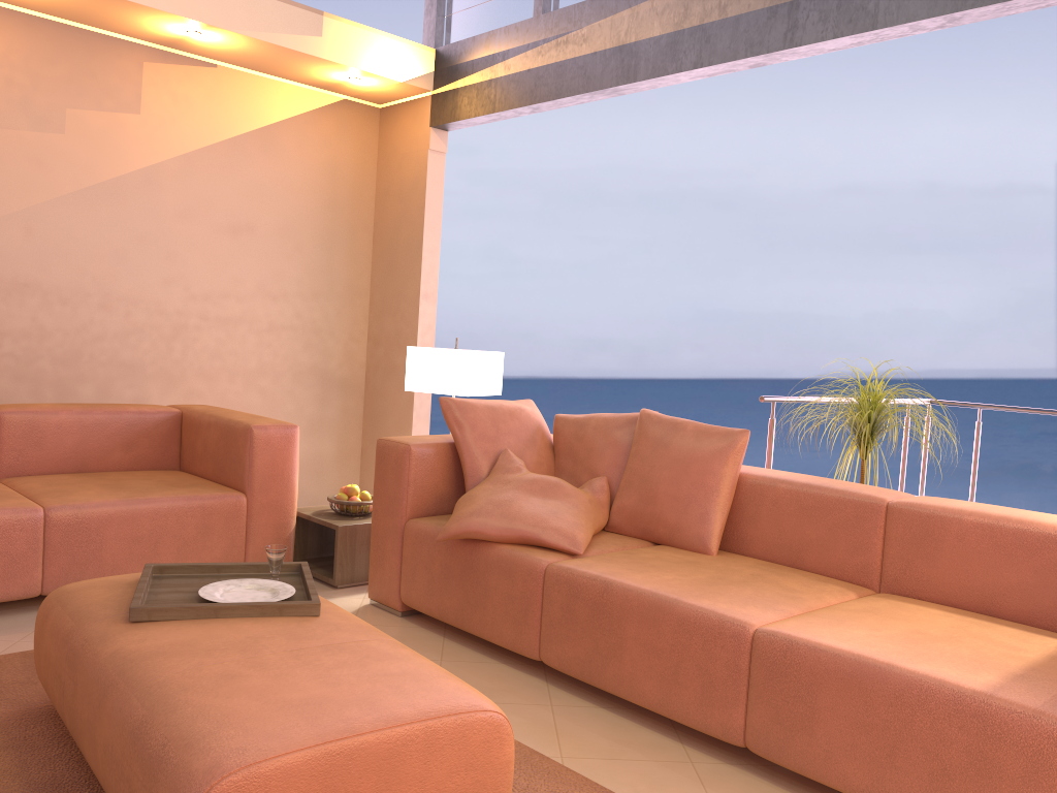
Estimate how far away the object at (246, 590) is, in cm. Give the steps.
Endpoints: (198, 592), (295, 589)
Actual span: about 25.0 cm
Span in pixels = sqrt((295 - 198)^2 + (592 - 589)^2) = 97 px
Focal length: about 920 px
Distance from the camera = focal length * actual span / span in pixels = 920 * 25.0 / 97 = 237.1 cm
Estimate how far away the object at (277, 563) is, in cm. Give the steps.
Endpoints: (283, 545), (274, 578)
Actual span: about 9.5 cm
Span in pixels = sqrt((283 - 274)^2 + (578 - 545)^2) = 34 px
Distance from the camera = focal length * actual span / span in pixels = 920 * 9.5 / 34 = 257.1 cm
